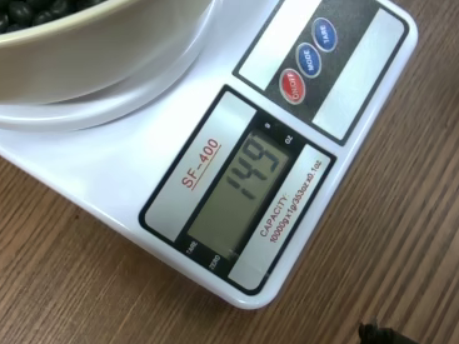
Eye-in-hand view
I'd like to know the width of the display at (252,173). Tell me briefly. Just about 19 mm.
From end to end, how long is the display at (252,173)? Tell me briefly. Approximately 50 mm.
